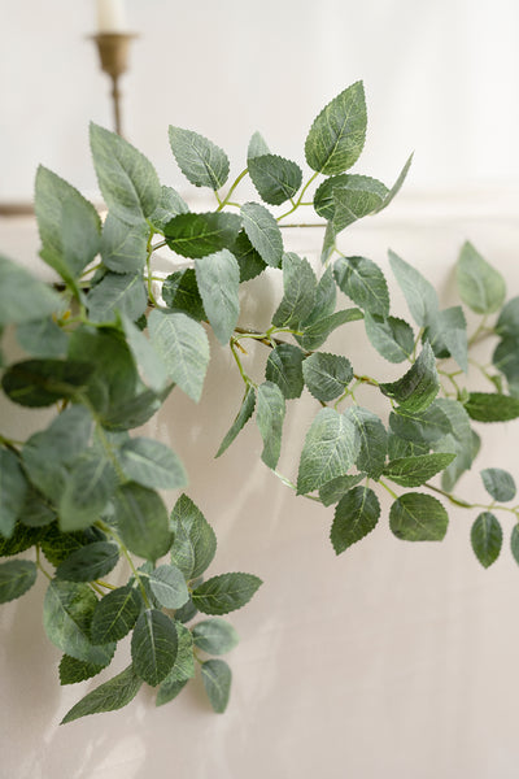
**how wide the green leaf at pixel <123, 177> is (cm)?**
3.1 centimeters.

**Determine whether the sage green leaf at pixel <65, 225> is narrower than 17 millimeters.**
No.

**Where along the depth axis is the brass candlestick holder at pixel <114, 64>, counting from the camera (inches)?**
64.0 inches.

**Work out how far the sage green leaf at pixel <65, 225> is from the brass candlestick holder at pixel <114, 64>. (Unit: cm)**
109.8 centimeters.

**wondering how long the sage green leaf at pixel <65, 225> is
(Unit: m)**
0.059 meters.

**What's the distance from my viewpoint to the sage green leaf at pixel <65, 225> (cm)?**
59.7 centimeters.

